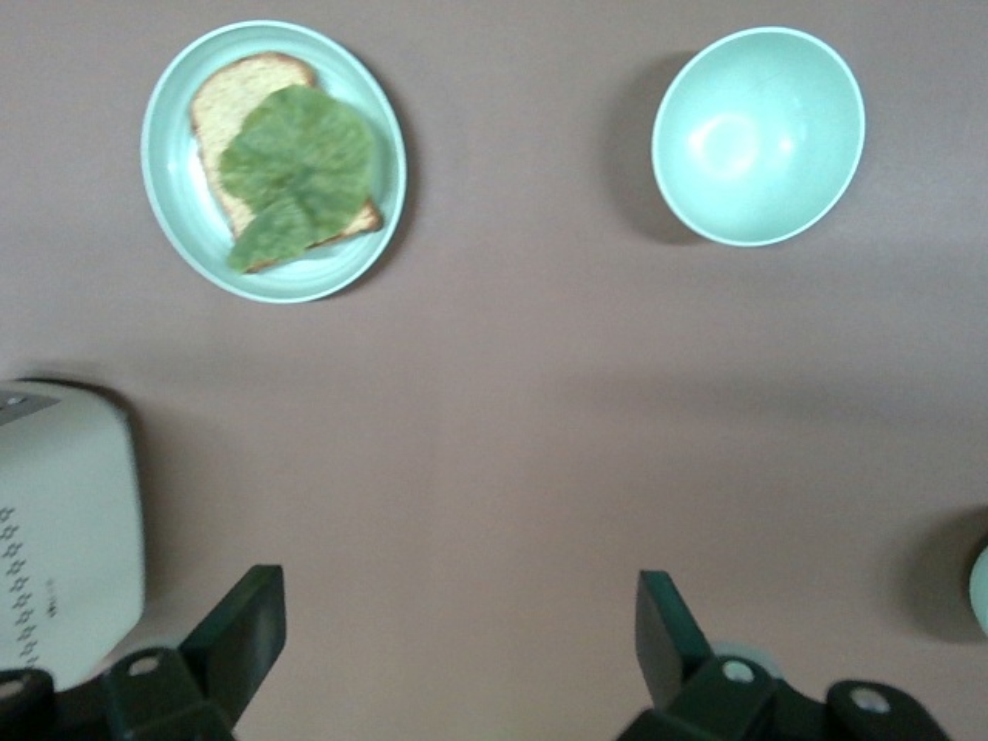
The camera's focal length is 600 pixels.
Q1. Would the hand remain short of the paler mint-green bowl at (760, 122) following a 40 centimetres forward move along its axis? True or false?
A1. False.

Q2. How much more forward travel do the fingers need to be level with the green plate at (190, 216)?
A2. 31.0 centimetres.

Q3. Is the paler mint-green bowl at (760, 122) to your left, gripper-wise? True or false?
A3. False.

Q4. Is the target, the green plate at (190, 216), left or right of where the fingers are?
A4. Left.

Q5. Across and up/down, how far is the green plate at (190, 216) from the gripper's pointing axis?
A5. Left: 22.8 centimetres, up: 16.0 centimetres.

